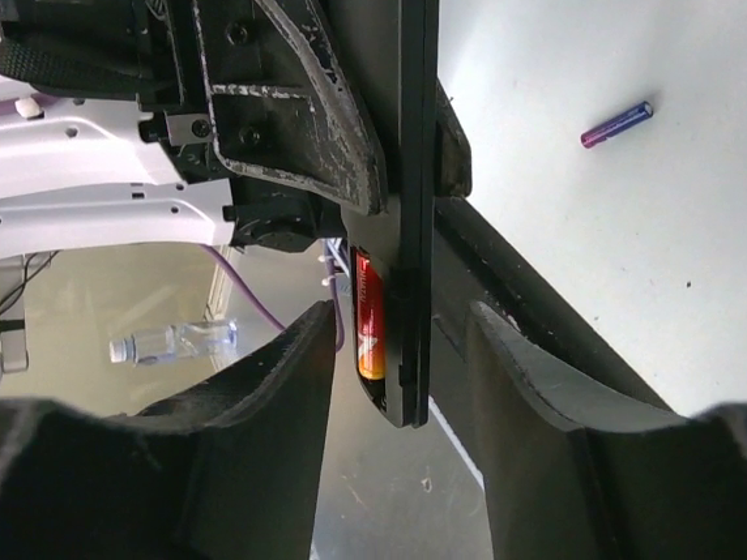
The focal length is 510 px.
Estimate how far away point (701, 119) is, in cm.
26.8
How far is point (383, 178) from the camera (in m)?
0.106
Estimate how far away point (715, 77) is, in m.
0.262
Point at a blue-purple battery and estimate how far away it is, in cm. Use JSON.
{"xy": [640, 112], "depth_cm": 28.7}
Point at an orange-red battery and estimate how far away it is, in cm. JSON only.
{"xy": [370, 286], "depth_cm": 13.7}
